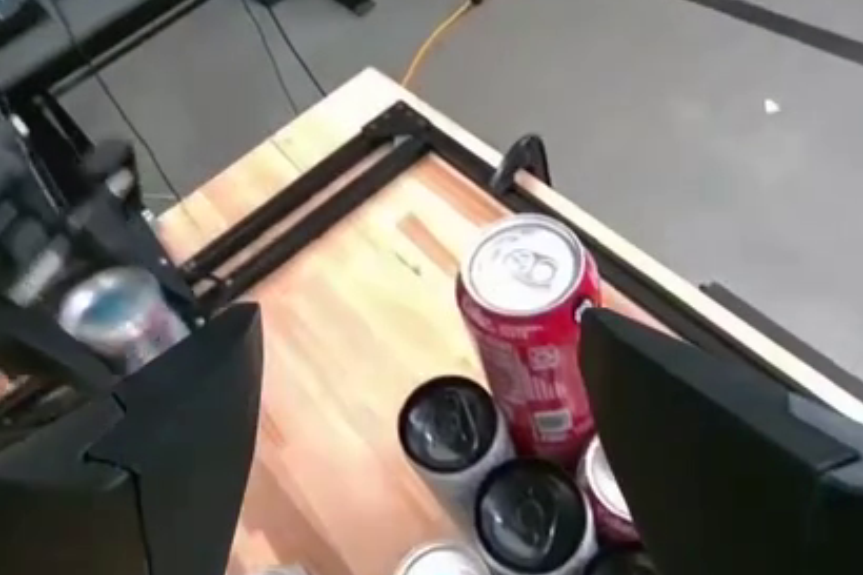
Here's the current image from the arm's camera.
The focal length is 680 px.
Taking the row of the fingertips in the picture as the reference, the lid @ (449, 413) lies below it.
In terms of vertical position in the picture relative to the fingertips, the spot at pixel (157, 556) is further down.
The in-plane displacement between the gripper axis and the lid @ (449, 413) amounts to 2.8 centimetres right and 17.1 centimetres down.
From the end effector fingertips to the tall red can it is 19.2 centimetres.
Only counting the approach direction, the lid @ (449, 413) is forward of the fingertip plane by 20.7 centimetres.
